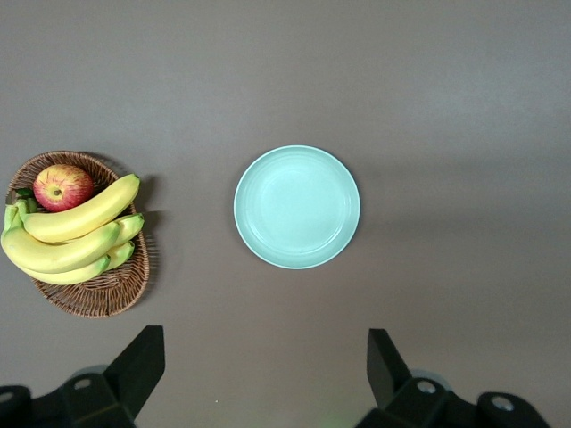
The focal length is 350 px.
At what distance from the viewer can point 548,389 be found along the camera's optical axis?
24.93 inches

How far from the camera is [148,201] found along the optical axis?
0.569 meters

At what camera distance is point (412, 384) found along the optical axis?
0.107 metres

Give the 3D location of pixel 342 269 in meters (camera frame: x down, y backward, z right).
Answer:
(0.089, -0.591, 0.092)

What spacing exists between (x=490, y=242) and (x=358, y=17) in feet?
1.378

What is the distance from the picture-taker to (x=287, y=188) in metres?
0.558

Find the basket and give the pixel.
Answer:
[98,299]

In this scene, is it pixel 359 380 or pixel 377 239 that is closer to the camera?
pixel 377 239

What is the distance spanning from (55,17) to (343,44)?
432mm

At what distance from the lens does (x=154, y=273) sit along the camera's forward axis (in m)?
0.596

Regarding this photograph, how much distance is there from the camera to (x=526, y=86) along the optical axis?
525mm

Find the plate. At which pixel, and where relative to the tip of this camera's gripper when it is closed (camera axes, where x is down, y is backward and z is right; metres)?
(296, 207), offset (-0.079, -0.400, 0.024)

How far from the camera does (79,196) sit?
50.2 cm

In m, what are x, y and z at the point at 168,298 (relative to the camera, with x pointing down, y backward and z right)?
(0.141, -0.606, -0.211)

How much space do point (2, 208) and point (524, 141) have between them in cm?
85.8

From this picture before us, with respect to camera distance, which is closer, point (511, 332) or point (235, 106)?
point (235, 106)

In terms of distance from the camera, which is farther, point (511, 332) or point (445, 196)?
point (511, 332)

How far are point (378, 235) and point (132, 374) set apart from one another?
0.503 m

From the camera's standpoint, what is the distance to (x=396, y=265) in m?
0.588
